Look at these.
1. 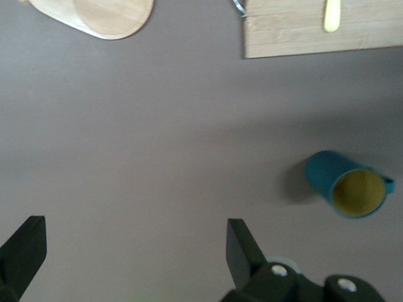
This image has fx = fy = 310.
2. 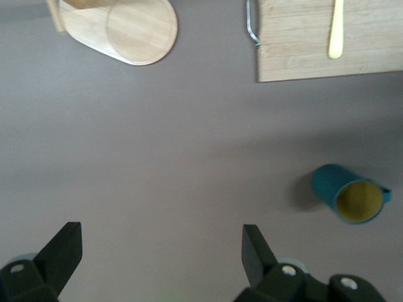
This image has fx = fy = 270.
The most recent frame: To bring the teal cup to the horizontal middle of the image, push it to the left.
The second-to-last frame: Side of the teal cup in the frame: right.
